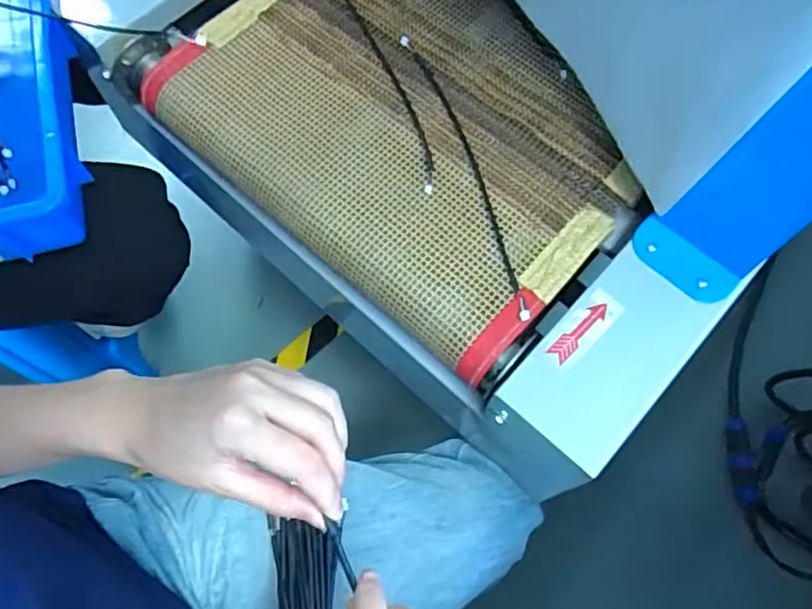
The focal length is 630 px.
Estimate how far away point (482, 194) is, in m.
0.503
